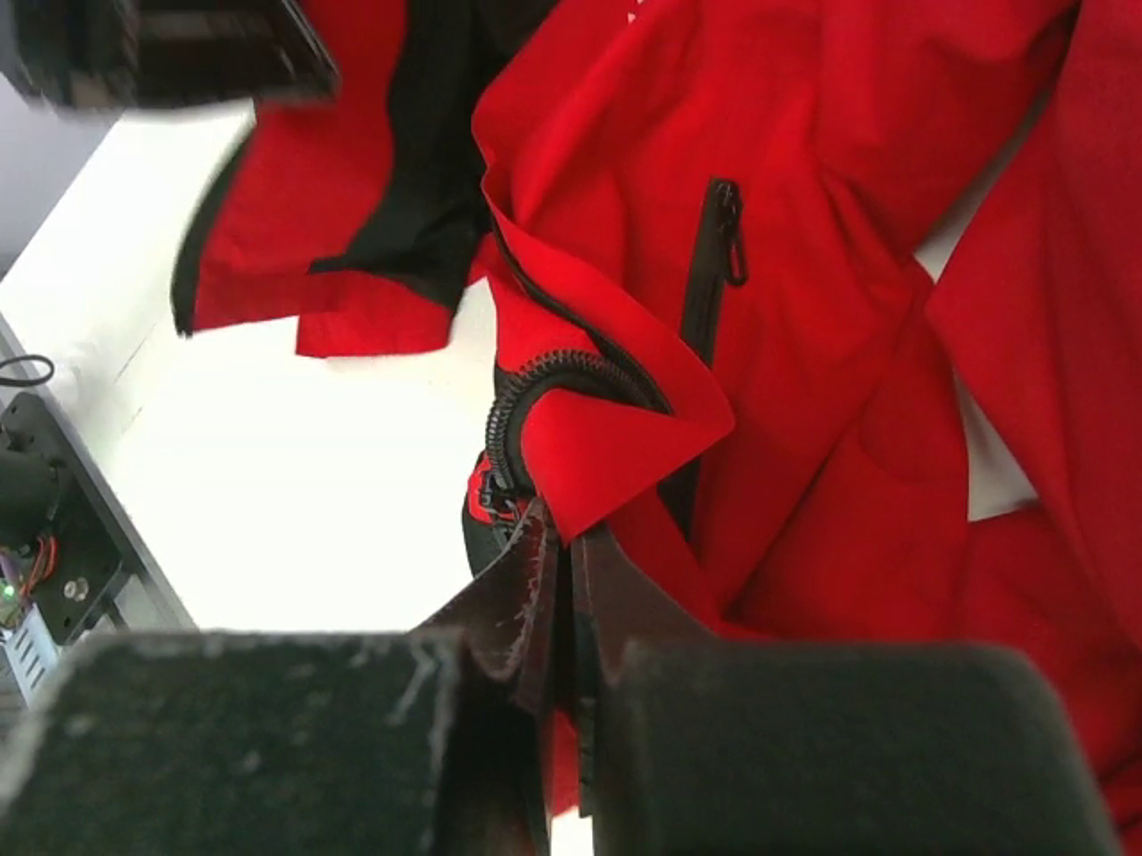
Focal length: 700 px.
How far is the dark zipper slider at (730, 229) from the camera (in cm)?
27.3
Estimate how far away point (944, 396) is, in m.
0.235
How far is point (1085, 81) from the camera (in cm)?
13.8
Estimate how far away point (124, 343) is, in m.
0.473
